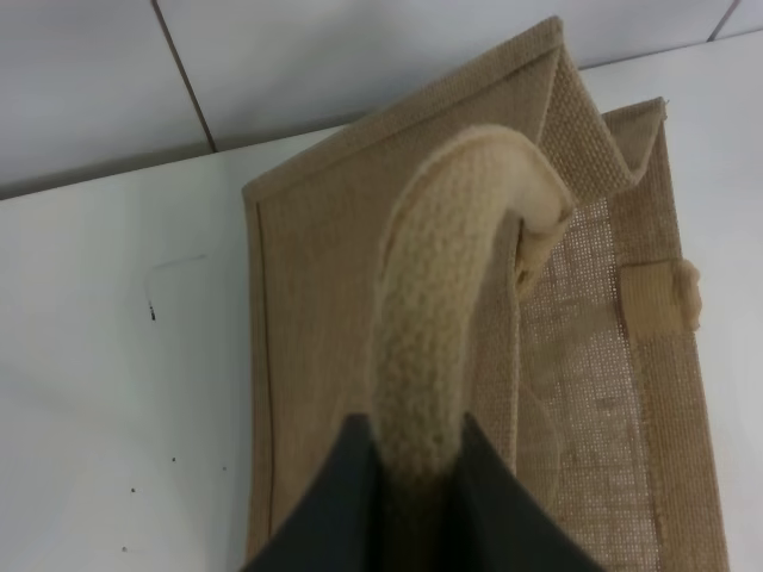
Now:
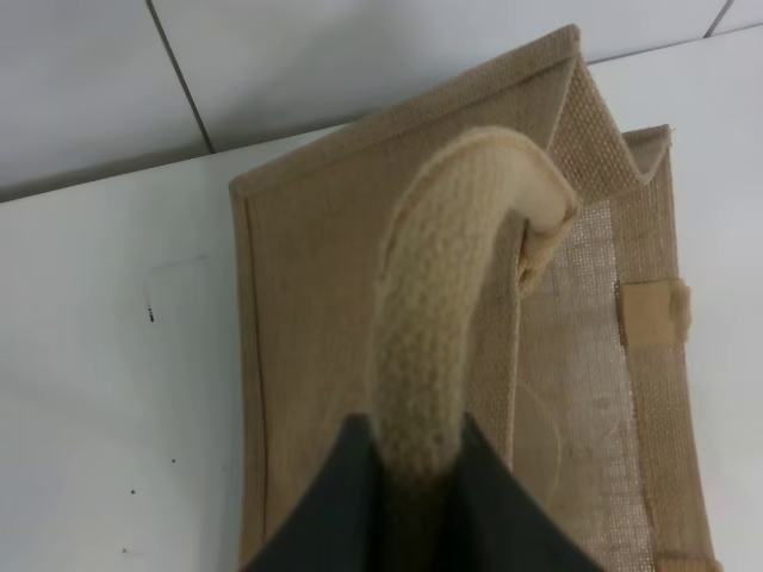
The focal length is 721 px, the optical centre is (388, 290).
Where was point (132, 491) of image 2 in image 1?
[132, 489]
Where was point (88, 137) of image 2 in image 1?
[90, 135]
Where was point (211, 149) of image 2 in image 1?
[214, 148]
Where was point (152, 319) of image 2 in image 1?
[153, 318]
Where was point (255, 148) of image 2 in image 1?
[257, 147]
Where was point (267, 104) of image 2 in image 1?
[270, 103]
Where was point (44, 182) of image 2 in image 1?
[45, 180]
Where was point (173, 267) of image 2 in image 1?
[174, 266]
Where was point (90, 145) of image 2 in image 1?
[91, 143]
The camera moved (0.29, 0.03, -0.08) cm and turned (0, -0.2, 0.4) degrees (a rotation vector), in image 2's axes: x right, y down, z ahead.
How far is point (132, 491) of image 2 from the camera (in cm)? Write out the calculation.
Same point in image 1: (132, 489)
Lens distortion: small
With the camera's turn undone = (132, 489) rotated by (0, 0.2, -0.4) degrees = (136, 491)
Shift in x = 136 − 132 = 4 px, too small to triangulate
Depth by eye ≈ 46.9 cm
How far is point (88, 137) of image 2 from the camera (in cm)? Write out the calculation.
Same point in image 1: (90, 135)
Lens distortion: small
With the camera's turn undone = (90, 135) rotated by (0, 0.2, -0.4) degrees = (92, 137)
Shift in x = 92 − 88 = 4 px, too small to triangulate
Depth by eye ≈ 46.2 cm
